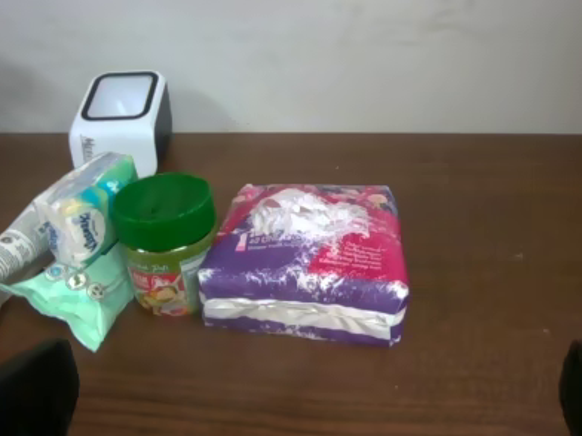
**Question:** Before I pick it up, is the green lid at (164, 209) wider than 0.09 m? Return JSON.
**Answer:** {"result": false}

